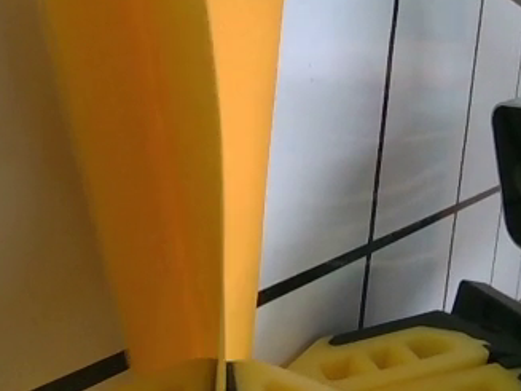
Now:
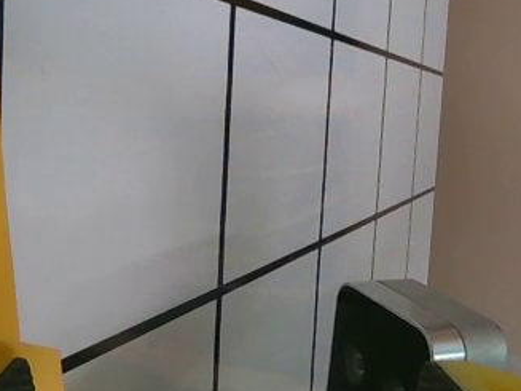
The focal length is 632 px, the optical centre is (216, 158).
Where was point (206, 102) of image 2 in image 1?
[372, 32]
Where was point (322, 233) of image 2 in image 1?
[458, 196]
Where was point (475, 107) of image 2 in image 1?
out of view
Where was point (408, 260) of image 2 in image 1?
out of view
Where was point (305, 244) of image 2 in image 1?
[443, 205]
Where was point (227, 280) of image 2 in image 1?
[376, 233]
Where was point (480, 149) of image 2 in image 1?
out of view
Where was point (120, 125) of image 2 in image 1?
[297, 42]
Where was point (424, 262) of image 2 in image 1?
out of view
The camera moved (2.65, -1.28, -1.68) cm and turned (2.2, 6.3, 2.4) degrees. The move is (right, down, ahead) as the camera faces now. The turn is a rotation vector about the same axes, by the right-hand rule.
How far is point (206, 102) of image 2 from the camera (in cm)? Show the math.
Same point in image 1: (372, 32)
Lens distortion: small
Without the rotation = (372, 32) rotated by (-2.2, -6.3, -2.4) degrees = (294, 55)
Disparity in x = 294 - 206 = 88 px
Pixels from centre = 294 - 216 = 78 px
Depth = (focal length · move right - pixels from centre · move ahead) / disparity = (632 · 2.65 - 78 · (-1.68)) / 88 = (1674.8 - (-131.04)) / 88 = 1805.84 / 88 = 20.5 cm
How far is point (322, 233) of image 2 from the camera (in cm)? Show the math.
Same point in image 1: (458, 196)
Lens distortion: small
Without the rotation = (458, 196) rotated by (-2.2, -6.3, -2.4) degrees = (384, 210)
Disparity in x = 384 - 322 = 62 px
Pixels from centre = 384 - 216 = 168 px
Depth = (focal length · move right - pixels from centre · move ahead) / disparity = (632 · 2.65 - 168 · (-1.68)) / 62 = (1674.8 - (-282.24)) / 62 = 1957.04 / 62 = 31.6 cm
